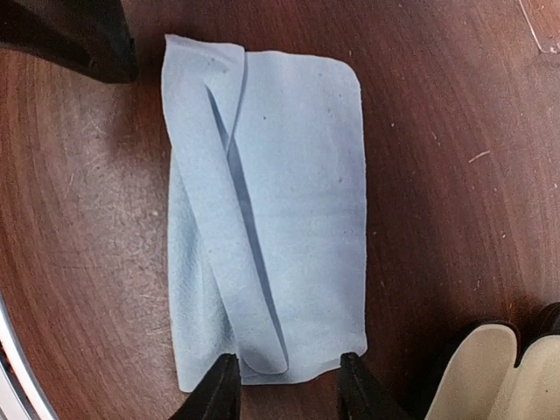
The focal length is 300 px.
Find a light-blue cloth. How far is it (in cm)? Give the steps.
Location: (267, 234)
Endpoints: (169, 214), (365, 207)
Apparent span = √((365 - 169)² + (214 - 207)²) = 196 px
Real span ≈ 7.5 cm
Depth = focal length × real span / apparent span = 300 × 7.5 / 196 = 11.5 cm
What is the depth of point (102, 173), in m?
0.099
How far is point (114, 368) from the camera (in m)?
0.096
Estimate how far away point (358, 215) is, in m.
0.115
